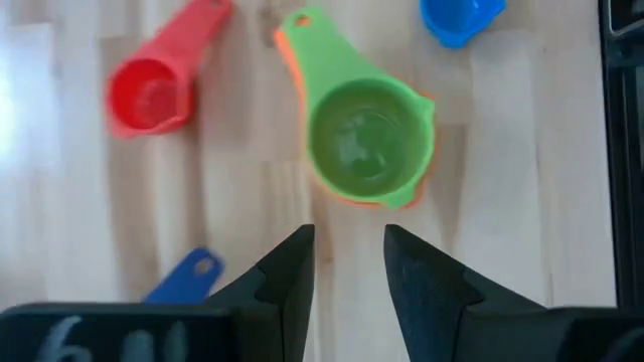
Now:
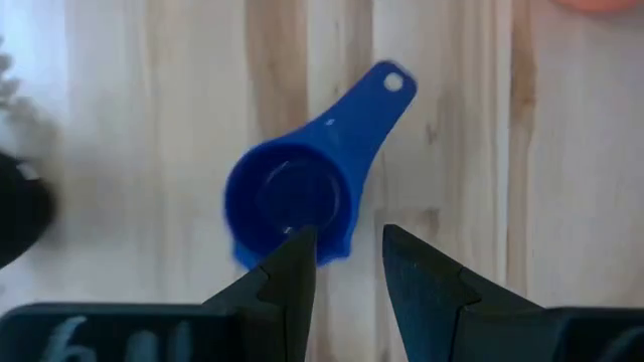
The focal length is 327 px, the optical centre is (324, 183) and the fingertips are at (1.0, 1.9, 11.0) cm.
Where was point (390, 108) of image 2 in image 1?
[201, 283]
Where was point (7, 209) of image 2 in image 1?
out of view
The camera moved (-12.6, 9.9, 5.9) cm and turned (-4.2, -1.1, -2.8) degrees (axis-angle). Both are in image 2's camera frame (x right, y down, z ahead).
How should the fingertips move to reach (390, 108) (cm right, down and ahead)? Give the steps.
In image 1: (201, 283)
Lens distortion: small
Corrected for the turn = (201, 283) rotated by (4.2, 1.1, 2.8) degrees = (206, 251)
Shift in x = 206 − 390 = -184 px
Pixels from centre = 206 − 324 = -118 px
Depth = (focal length × move right − pixels from centre × move ahead) / shift = (327 × (-12.6) − (-118) × 5.9) / (-184) = (-4120.2 − (-696.2)) / (-184) = -3424 / (-184) = 18.6 cm
Right of the camera = (x − centre x) × depth / focal length = (390 − 324) × 18.6 / 327 = 3.8 cm
Down from the camera = (y − centre y) × depth / focal length = (108 − 183) × 18.6 / 327 = -4.3 cm
From the fingertips = (right, down, depth) − fingertips = (3.8, -4.3, 18.6) − (1.0, 1.9, 11.0) = (2.8, -6.2, 7.6) cm
Would closing now pinch that exact spot? no
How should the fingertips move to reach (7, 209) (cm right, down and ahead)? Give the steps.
In image 1: out of view, so can't triangulate
Estimated depth ≈ 20.2 cm
Right of the camera ≈ -19.8 cm
Down from the camera ≈ 1.6 cm
From the fingertips = (right, down, depth) − fingertips = (-19.8, 1.6, 20.2) − (1.0, 1.9, 11.0) = (-20.8, -0.3, 9.2) cm
Would closing now pinch that exact spot? no
